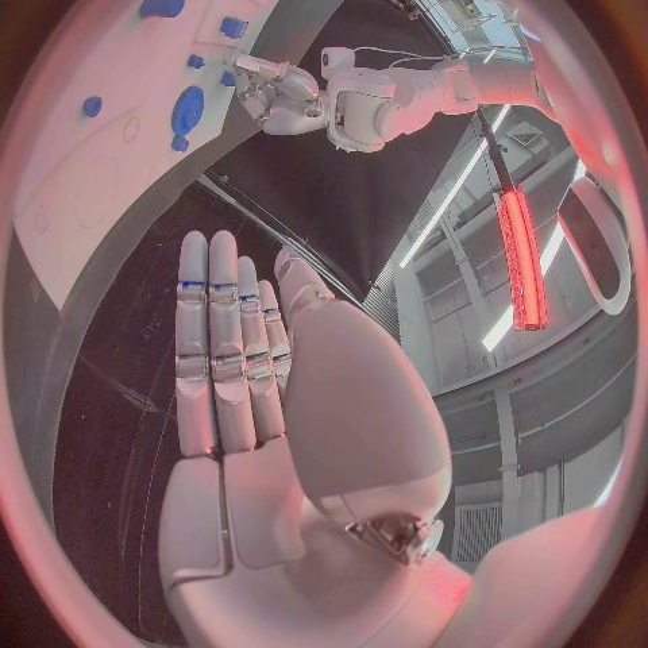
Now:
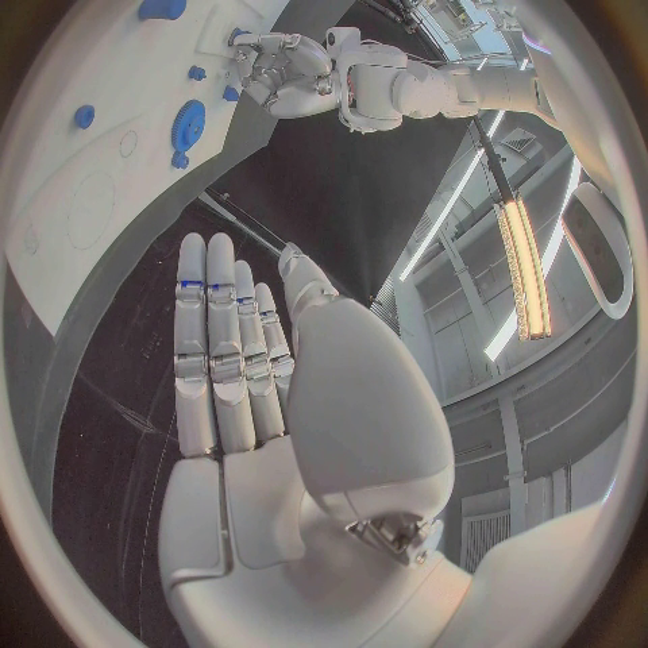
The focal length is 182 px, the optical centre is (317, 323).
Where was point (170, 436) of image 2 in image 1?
[170, 414]
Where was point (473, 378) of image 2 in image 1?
[470, 368]
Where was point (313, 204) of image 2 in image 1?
[313, 187]
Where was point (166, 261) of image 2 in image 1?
[166, 243]
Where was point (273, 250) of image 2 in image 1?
[272, 233]
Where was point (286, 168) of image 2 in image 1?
[286, 151]
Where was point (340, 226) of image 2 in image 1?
[340, 210]
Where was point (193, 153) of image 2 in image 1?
[193, 136]
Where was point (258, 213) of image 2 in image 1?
[258, 196]
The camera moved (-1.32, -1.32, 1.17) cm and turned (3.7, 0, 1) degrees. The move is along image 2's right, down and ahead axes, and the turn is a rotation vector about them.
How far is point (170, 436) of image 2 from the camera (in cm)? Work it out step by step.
Same point in image 1: (170, 414)
Lens distortion: too large to triangulate
Depth ~ 50.5 cm
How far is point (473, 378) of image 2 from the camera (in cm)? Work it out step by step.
Same point in image 1: (470, 368)
Lens distortion: too large to triangulate
Depth ~ 175.7 cm
